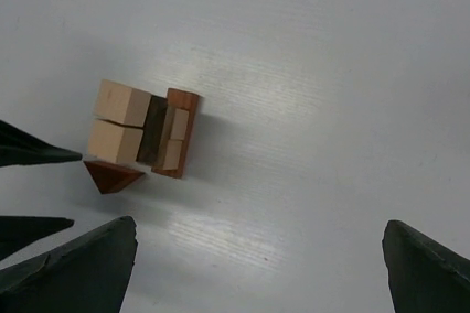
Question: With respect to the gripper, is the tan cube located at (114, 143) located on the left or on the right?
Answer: Left

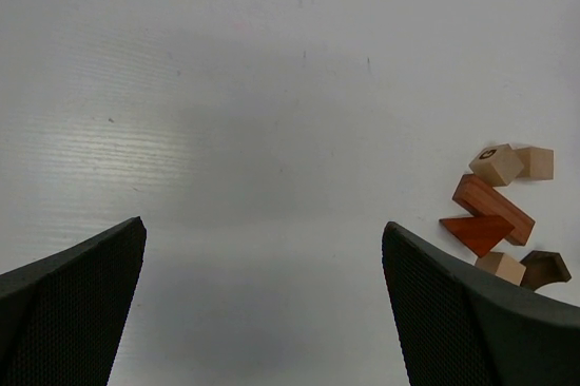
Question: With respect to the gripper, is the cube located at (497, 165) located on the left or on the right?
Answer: Right

